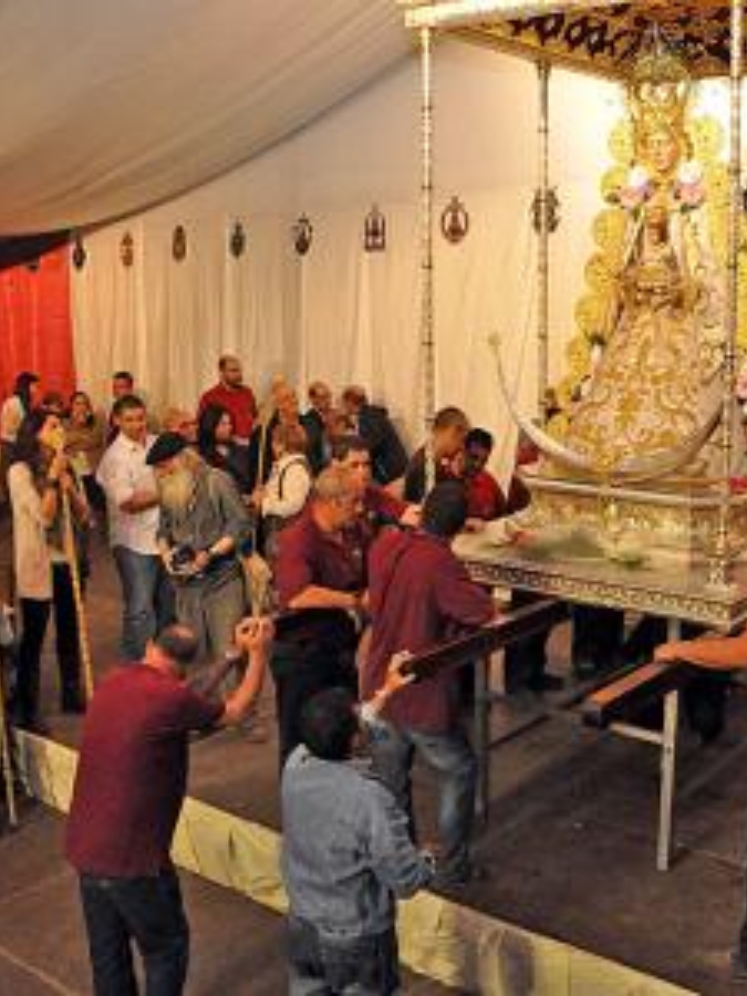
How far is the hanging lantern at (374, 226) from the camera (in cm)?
960.9
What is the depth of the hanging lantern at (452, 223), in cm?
903.5
